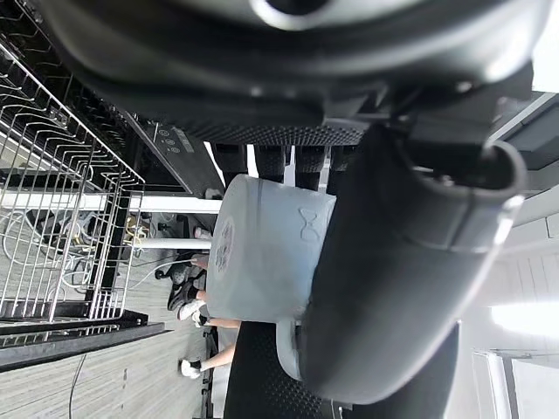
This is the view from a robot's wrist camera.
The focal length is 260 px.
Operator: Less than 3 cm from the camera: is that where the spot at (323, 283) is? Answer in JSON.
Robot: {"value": false}
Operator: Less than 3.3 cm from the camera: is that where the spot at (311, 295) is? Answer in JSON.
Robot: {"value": false}
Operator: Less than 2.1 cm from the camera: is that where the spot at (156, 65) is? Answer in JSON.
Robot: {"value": false}
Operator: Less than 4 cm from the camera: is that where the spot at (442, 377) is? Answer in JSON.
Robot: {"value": false}
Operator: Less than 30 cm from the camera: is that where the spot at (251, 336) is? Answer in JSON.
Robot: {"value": true}
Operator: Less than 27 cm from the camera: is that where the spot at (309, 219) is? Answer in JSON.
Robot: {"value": true}
